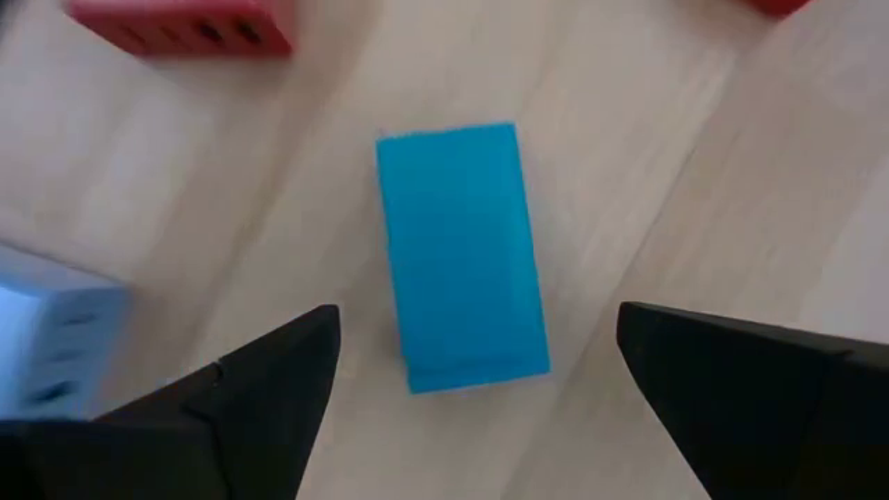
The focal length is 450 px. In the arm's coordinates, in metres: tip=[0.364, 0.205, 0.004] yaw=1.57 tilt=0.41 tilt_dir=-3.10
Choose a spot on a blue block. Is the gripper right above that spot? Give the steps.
Blue block: pixel (461, 259)
Where the gripper would land: (486, 325)
Offset right in the picture ≈ -0.006 m
Offset up in the picture ≈ 0.016 m
Picture right, in the arm's axes = (cos(yaw), sin(yaw)) = (cos(1.57), sin(1.57)) = (0.001, 1.000)
Picture up, in the arm's axes = (-sin(yaw), cos(yaw)) = (-1.000, 0.001)
Move = offset right × picture right + offset up × picture up = -0.006 × (0.001, 1.000) + 0.016 × (-1.000, 0.001) = (-0.016, -0.006) m
Target = tip + move = (0.364, 0.205) + (-0.016, -0.006) = (0.348, 0.199) m
Length of the move = √((-0.016)² + (-0.006)²) = 0.017 m
Lined up (within 0.02 m)? 0.017 < 0.02, so yes
